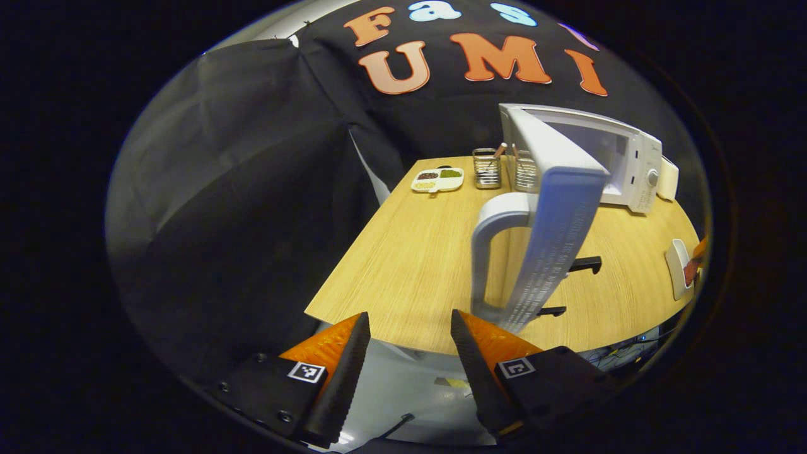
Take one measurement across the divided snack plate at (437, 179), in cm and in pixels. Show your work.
Actual size ~ 16.3 cm
Edges: (412, 183), (464, 177)
Apparent size = sqrt((464 - 412)**2 + (183 - 177)**2) = 52 px
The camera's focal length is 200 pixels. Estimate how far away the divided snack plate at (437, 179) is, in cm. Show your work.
Distance from the camera = focal length * actual size / apparent size = 200 * 16.3 / 52 = 62.7 cm
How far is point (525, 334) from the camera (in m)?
0.192
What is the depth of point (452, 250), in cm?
36.0
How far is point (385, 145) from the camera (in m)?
0.971
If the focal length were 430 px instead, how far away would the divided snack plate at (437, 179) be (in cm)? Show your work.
Distance from the camera = focal length * actual size / apparent size = 430 * 16.3 / 52 = 134.8 cm
